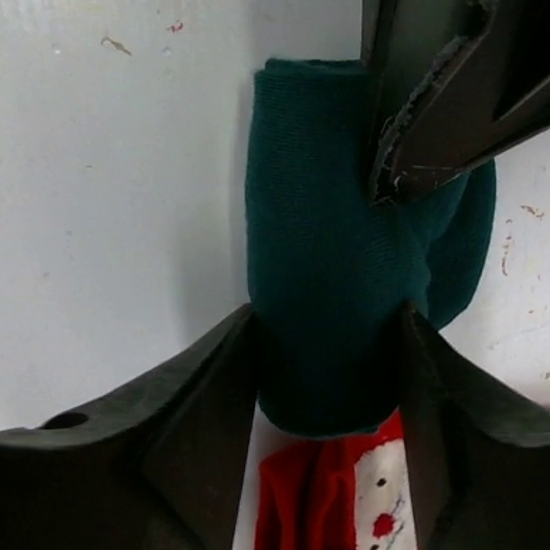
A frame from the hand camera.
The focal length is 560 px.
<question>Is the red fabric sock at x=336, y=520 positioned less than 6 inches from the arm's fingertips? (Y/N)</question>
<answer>Y.</answer>
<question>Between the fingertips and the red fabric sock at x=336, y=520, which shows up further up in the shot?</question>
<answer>The fingertips.</answer>
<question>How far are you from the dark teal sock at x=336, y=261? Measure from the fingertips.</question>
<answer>Roughly 0.030 meters.</answer>
